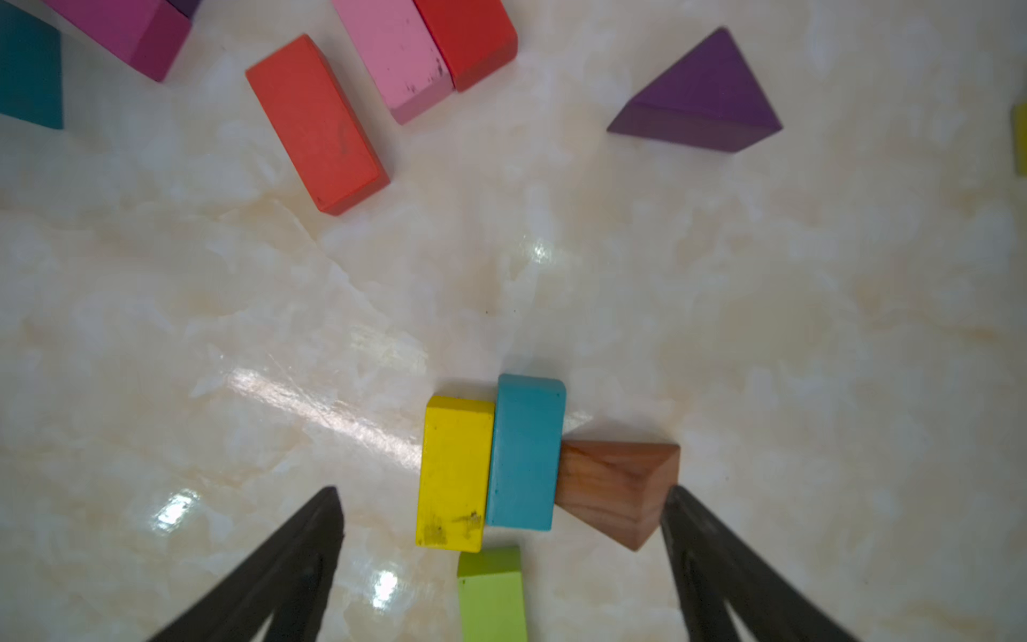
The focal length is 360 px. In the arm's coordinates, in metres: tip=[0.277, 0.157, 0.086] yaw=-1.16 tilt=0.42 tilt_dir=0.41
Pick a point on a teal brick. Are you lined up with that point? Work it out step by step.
Teal brick: pixel (525, 450)
Where the gripper would land: (503, 424)
Error right in the picture ≈ 0.010 m
Error up in the picture ≈ -0.012 m
Picture right, in the arm's axes = (cos(yaw), sin(yaw)) = (cos(-1.16), sin(-1.16)) = (0.399, -0.917)
Picture up, in the arm's axes = (-sin(yaw), cos(yaw)) = (0.917, 0.399)
Move = error right × picture right + error up × picture up = 0.010 × (0.399, -0.917) + (-0.012) × (0.917, 0.399) = (-0.007, -0.014) m
Goal = tip + move = (0.277, 0.157) + (-0.007, -0.014) = (0.270, 0.143) m
Distance to move = √((-0.007)² + (-0.014)²) = 0.016 m
Lined up (within 0.02 m)? 0.016 < 0.02, so yes
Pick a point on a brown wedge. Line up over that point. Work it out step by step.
Brown wedge: pixel (618, 488)
Where the gripper would land: (503, 424)
Error right in the picture ≈ 0.051 m
Error up in the picture ≈ -0.026 m
Picture right, in the arm's axes = (cos(yaw), sin(yaw)) = (cos(-1.16), sin(-1.16)) = (0.399, -0.917)
Picture up, in the arm's axes = (-sin(yaw), cos(yaw)) = (0.917, 0.399)
Move = error right × picture right + error up × picture up = 0.051 × (0.399, -0.917) + (-0.026) × (0.917, 0.399) = (-0.003, -0.057) m
Goal = tip + move = (0.277, 0.157) + (-0.003, -0.057) = (0.274, 0.100) m
Distance to move = √((-0.003)² + (-0.057)²) = 0.057 m
Already lined up (within 0.02 m)? 0.057 ≥ 0.02, so no
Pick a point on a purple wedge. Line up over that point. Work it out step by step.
Purple wedge: pixel (706, 94)
Where the gripper would land: (503, 424)
Error right in the picture ≈ 0.075 m
Error up in the picture ≈ 0.122 m
Picture right, in the arm's axes = (cos(yaw), sin(yaw)) = (cos(-1.16), sin(-1.16)) = (0.399, -0.917)
Picture up, in the arm's axes = (-sin(yaw), cos(yaw)) = (0.917, 0.399)
Move = error right × picture right + error up × picture up = 0.075 × (0.399, -0.917) + 0.122 × (0.917, 0.399) = (0.142, -0.020) m
Goal = tip + move = (0.277, 0.157) + (0.142, -0.020) = (0.419, 0.137) m
Distance to move = √(0.142² + (-0.020)²) = 0.143 m
Already lined up (within 0.02 m)? 0.143 ≥ 0.02, so no
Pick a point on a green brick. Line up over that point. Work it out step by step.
Green brick: pixel (491, 595)
Where the gripper would land: (503, 424)
Error right in the picture ≈ -0.005 m
Error up in the picture ≈ -0.076 m
Picture right, in the arm's axes = (cos(yaw), sin(yaw)) = (cos(-1.16), sin(-1.16)) = (0.399, -0.917)
Picture up, in the arm's axes = (-sin(yaw), cos(yaw)) = (0.917, 0.399)
Move = error right × picture right + error up × picture up = -0.005 × (0.399, -0.917) + (-0.076) × (0.917, 0.399) = (-0.072, -0.026) m
Goal = tip + move = (0.277, 0.157) + (-0.072, -0.026) = (0.205, 0.131) m
Distance to move = √((-0.072)² + (-0.026)²) = 0.077 m
Already lined up (within 0.02 m)? 0.077 ≥ 0.02, so no
